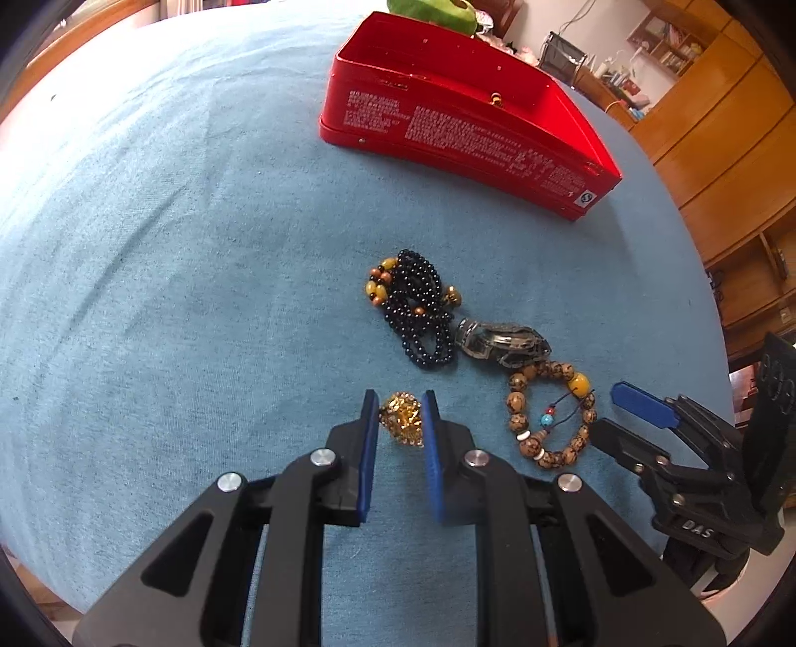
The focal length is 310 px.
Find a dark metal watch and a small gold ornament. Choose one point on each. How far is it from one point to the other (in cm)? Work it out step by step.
Dark metal watch: pixel (503, 341), depth: about 15.3 cm
Small gold ornament: pixel (402, 418), depth: about 12.6 cm
Difference across the image: about 6.1 cm
Depth difference = 15.3 - 12.6 = 2.7 cm
Straight-line distance = sqrt(difference across the image^2 + depth difference^2) = sqrt(6.1^2 + 2.7^2) = 6.7 cm
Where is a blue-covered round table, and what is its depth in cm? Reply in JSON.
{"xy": [174, 248], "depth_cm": 13.3}
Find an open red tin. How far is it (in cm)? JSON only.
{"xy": [462, 116], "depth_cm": 16.4}
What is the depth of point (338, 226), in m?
0.167
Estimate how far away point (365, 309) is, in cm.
15.6
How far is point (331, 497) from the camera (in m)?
0.069
